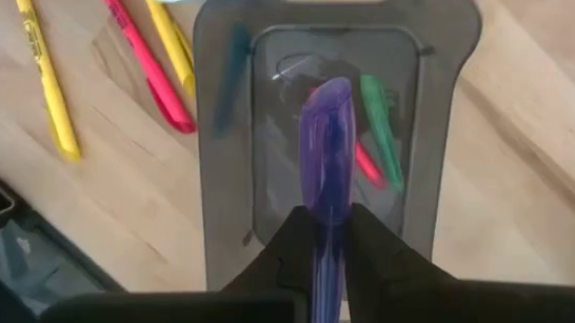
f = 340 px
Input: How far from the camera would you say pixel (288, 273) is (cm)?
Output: 6.3 cm
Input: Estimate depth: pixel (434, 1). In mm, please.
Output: 225 mm
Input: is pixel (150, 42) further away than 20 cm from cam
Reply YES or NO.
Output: YES
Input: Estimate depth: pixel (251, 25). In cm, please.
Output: 24.5 cm
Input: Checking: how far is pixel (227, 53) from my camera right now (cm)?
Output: 25.3 cm
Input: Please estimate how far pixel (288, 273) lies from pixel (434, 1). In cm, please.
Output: 22.8 cm
